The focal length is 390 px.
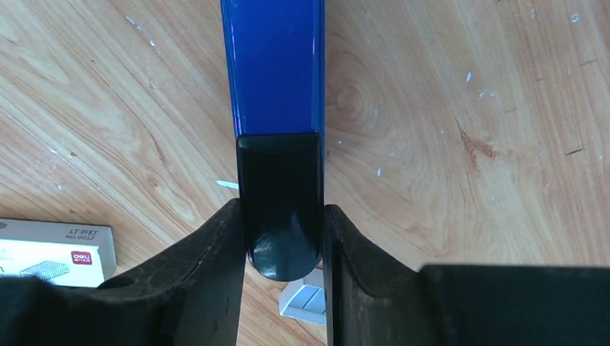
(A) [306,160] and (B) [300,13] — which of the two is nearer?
(B) [300,13]

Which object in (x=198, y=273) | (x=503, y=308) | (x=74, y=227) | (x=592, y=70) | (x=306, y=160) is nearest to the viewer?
(x=503, y=308)

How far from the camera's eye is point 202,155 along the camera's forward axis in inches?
6.50

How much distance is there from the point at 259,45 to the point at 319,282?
0.142 metres

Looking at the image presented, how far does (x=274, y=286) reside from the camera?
0.222m

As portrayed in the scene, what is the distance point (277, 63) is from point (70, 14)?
2.99 inches

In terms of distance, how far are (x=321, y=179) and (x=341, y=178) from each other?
49mm

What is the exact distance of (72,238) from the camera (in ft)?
0.569

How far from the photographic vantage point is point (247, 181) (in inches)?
4.96

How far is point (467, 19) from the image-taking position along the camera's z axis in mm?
137

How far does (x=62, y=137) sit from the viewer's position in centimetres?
15.5

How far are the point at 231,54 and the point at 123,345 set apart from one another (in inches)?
3.05

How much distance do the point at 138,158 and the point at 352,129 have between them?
90 mm

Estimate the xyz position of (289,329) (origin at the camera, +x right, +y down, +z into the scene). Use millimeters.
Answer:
(-10, 99, 251)

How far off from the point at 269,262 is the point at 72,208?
10.2 centimetres

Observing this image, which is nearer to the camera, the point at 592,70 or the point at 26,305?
the point at 26,305

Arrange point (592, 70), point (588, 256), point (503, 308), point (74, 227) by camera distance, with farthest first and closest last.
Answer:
point (588, 256), point (74, 227), point (592, 70), point (503, 308)

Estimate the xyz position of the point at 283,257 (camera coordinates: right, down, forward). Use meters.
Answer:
(-0.008, 0.030, 0.141)

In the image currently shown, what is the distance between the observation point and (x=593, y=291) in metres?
0.033

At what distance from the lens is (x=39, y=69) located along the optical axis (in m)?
0.137

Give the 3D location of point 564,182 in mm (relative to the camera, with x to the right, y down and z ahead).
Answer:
(124, 4, 188)

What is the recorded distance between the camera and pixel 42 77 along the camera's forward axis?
0.139 meters

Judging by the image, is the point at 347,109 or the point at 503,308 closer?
the point at 503,308
